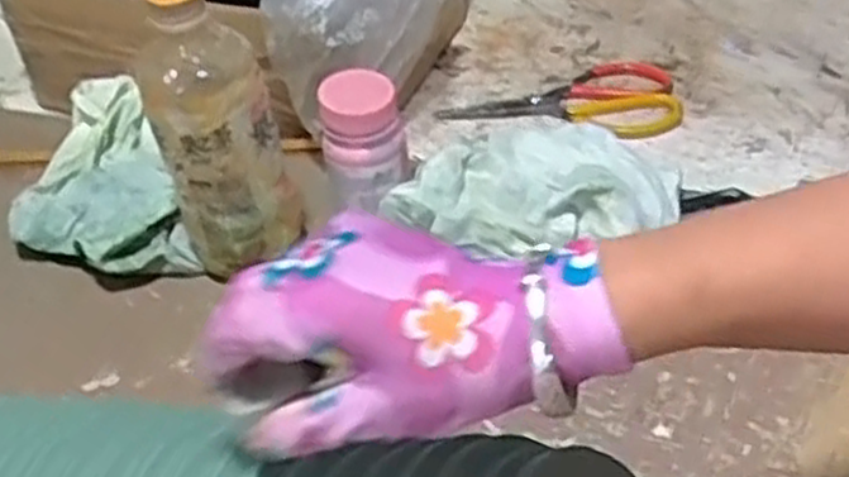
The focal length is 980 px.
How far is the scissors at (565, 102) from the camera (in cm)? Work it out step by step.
Edge pixels: (438, 113), (683, 113)
Real span across the view ≈ 20.2 cm
Apparent span = 683 - 438 = 245 px
Distance = focal length × real span / apparent span = 980 × 20.2 / 245 = 80.8 cm
